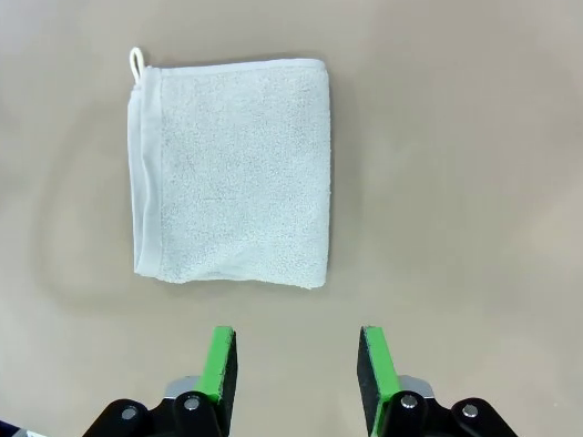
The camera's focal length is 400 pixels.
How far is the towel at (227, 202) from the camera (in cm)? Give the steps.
Real span ≈ 19.0 cm
Opposite edges: (224, 279), (233, 63)
Span in the image = sqrt((233 - 224)^2 + (279 - 63)^2) = 216 px
Distance from the camera = focal length * real span / span in the image = 400 * 19.0 / 216 = 35.2 cm
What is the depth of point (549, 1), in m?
0.267
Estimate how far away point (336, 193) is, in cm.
33.3
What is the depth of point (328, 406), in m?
0.378
